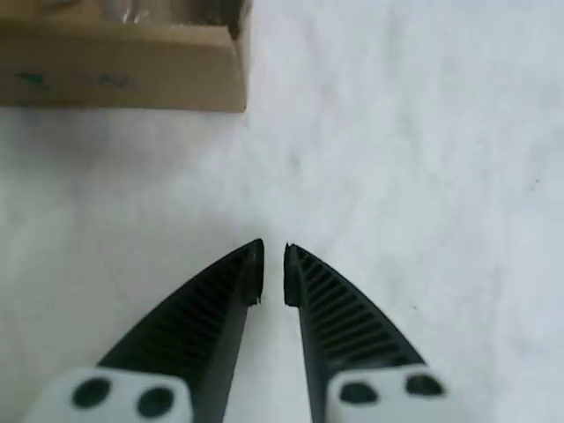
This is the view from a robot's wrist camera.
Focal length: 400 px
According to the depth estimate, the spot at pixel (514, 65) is 0.176 m from the camera.
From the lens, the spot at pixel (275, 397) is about 0.152 m away.
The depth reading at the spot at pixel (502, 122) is 0.173 m.
